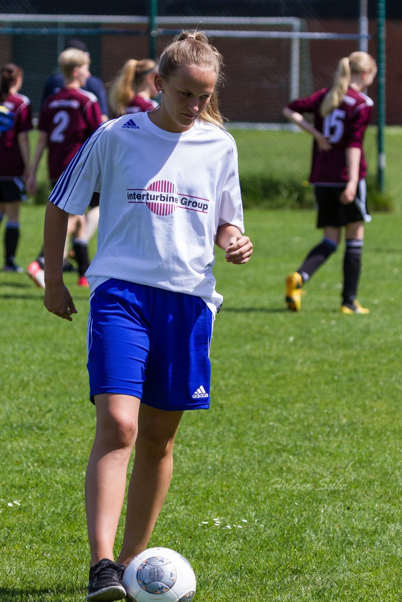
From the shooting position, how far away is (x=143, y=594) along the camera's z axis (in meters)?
6.06

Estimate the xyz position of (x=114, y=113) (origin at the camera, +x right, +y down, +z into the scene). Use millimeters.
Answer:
(-847, -1831, 18090)

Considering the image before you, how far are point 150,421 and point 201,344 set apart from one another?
329mm

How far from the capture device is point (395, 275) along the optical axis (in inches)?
790

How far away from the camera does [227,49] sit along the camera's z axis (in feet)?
208

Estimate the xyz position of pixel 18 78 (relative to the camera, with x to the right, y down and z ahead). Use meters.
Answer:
(-2.04, -2.48, 20.78)

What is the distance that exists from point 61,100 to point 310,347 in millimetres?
5091

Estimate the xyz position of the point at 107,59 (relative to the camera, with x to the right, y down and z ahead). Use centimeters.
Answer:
(-238, -611, 4704)

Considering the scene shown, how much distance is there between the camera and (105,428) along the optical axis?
5911mm

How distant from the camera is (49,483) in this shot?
8.61m

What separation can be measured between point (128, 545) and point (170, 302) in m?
0.91

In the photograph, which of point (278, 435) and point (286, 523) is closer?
point (286, 523)

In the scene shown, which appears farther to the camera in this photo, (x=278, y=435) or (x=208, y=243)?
(x=278, y=435)

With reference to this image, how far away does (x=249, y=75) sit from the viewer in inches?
2465

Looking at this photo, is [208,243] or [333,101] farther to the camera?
[333,101]

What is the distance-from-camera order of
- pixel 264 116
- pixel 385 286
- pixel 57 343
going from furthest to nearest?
pixel 264 116, pixel 385 286, pixel 57 343

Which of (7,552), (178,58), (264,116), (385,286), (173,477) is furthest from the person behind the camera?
(264,116)

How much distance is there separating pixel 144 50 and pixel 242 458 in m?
49.3

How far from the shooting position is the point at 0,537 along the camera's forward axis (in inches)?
292

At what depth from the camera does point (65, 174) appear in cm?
635

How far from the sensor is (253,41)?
208ft

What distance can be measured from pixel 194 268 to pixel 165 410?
0.49 metres

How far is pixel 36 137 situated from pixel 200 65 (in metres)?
52.1
